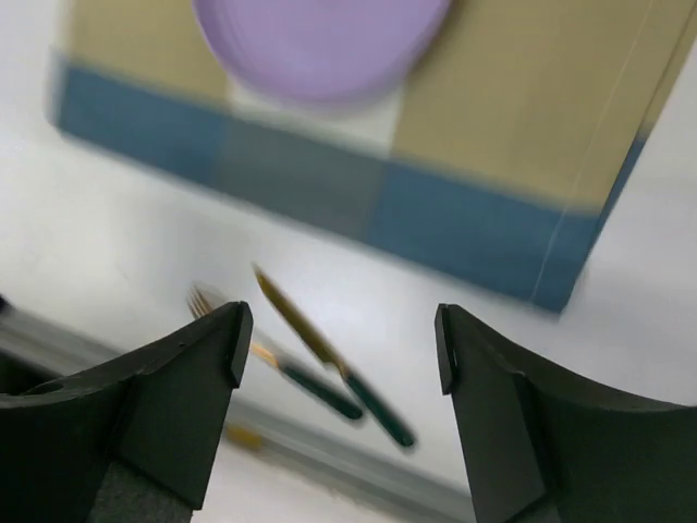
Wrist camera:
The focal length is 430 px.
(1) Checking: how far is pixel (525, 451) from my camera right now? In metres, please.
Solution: 0.076
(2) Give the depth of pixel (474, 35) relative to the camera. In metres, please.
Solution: 0.271
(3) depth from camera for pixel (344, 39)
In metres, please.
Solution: 0.294
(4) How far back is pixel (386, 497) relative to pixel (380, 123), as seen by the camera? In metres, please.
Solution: 0.064
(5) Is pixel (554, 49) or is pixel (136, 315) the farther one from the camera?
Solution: pixel (136, 315)
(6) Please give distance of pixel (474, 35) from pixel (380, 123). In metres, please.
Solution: 0.081
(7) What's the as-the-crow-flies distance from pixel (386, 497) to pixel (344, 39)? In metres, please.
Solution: 0.363
